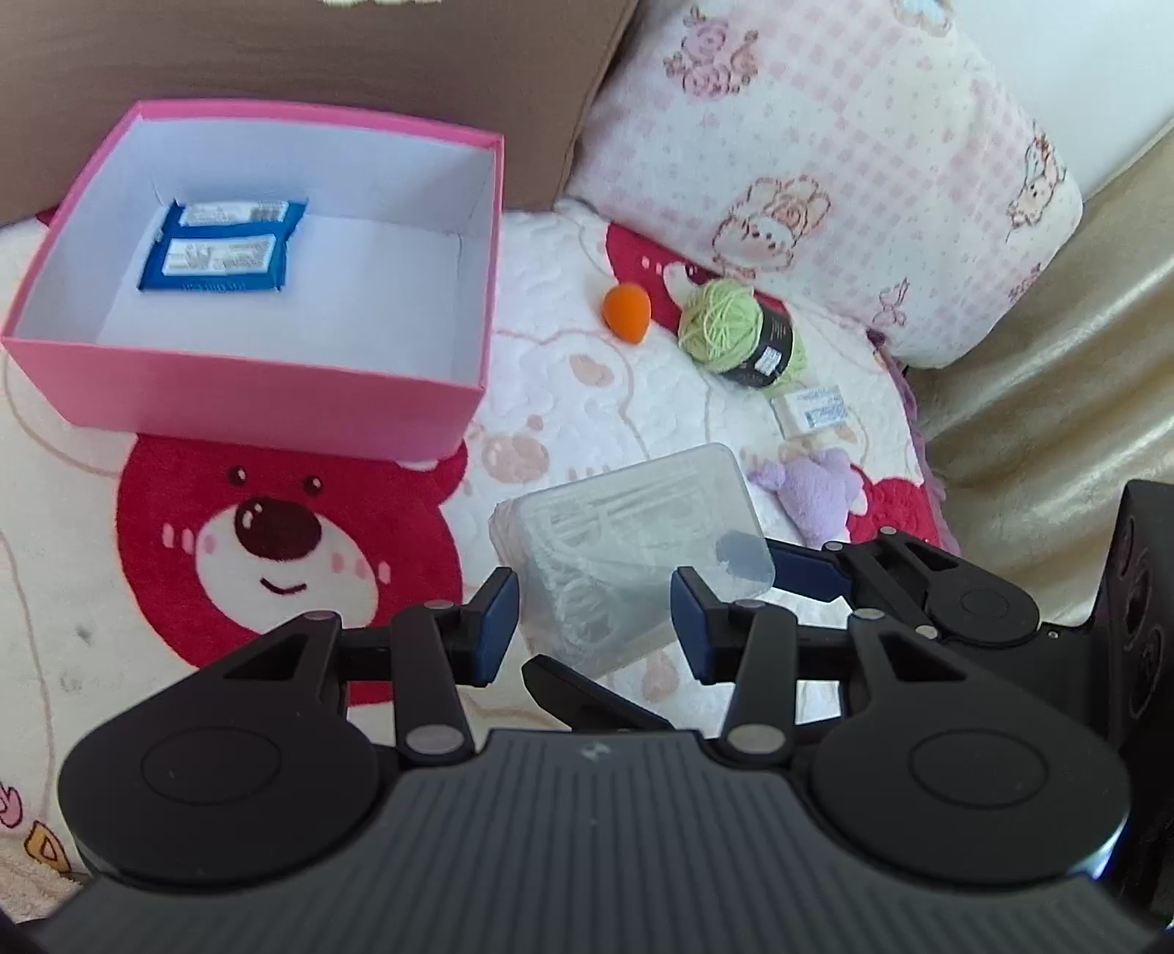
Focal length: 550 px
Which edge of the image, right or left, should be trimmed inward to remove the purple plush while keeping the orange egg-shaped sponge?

right

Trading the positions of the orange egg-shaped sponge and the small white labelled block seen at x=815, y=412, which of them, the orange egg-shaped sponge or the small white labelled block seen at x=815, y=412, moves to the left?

the small white labelled block

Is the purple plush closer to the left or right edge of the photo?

right

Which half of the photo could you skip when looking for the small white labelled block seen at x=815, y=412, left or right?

left

